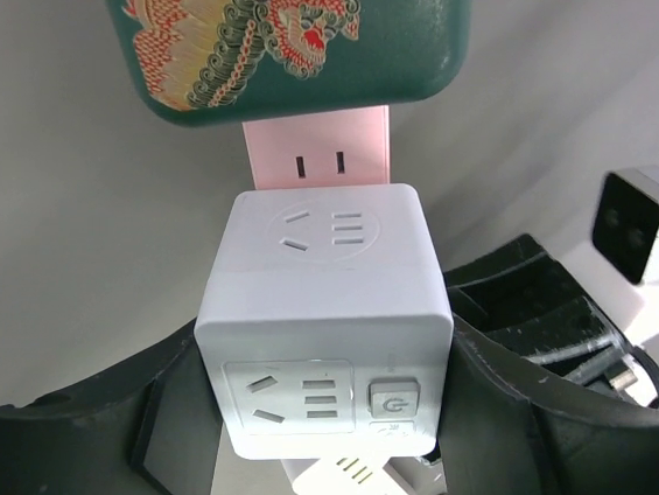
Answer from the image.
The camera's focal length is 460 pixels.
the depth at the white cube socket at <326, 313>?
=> 4.1 inches.
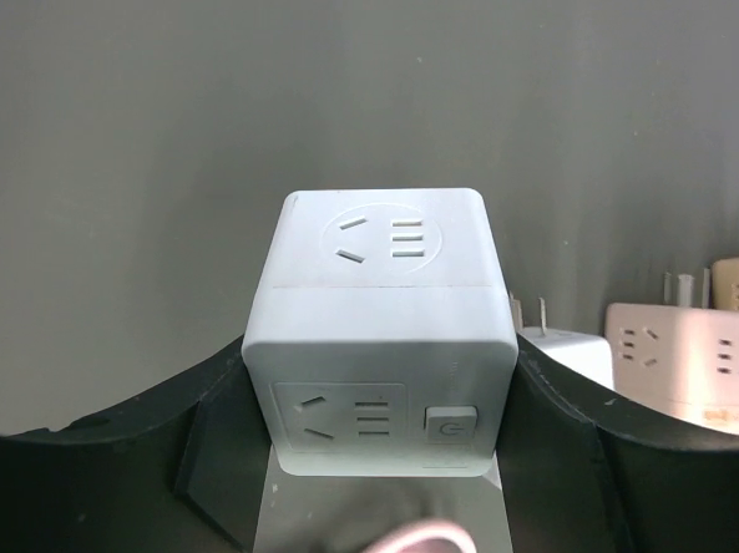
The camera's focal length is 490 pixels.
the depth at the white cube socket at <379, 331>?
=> 4.1 inches.
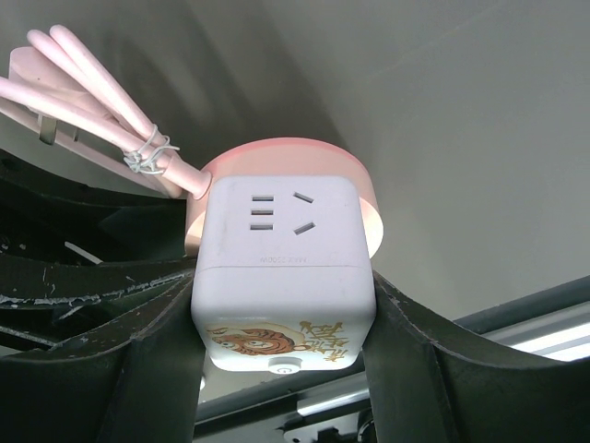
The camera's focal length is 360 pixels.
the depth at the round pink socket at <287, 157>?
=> 6.2 inches.
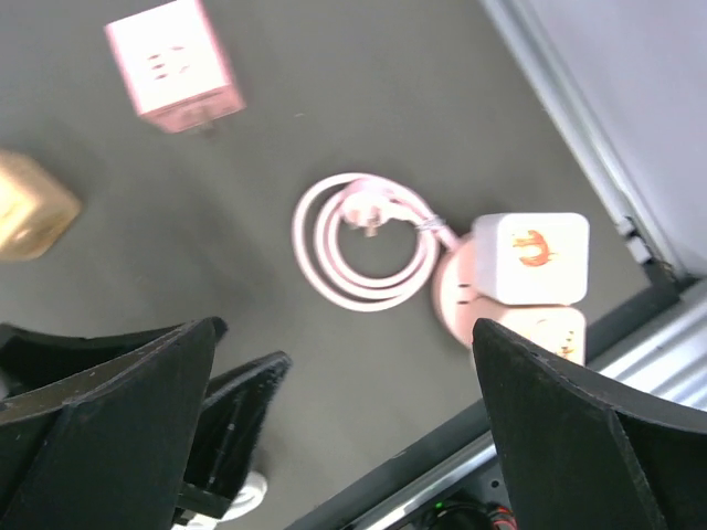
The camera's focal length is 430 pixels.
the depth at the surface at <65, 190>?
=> 13.1 inches.
